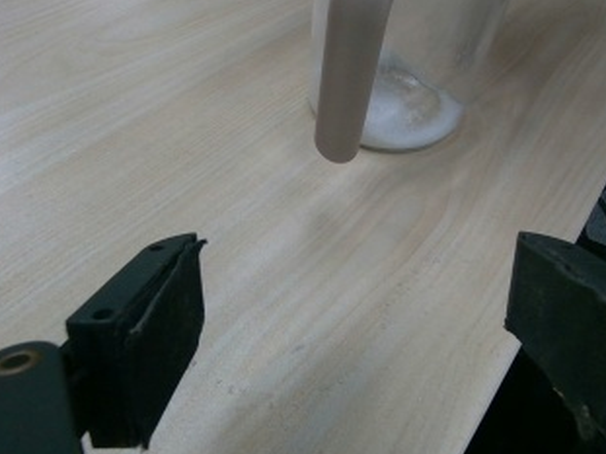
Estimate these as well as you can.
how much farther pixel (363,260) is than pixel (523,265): 7.5 cm.
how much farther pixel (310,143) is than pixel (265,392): 6.7 cm.
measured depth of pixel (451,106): 18.8 cm.
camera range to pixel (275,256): 16.0 cm.
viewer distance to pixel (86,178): 17.8 cm.
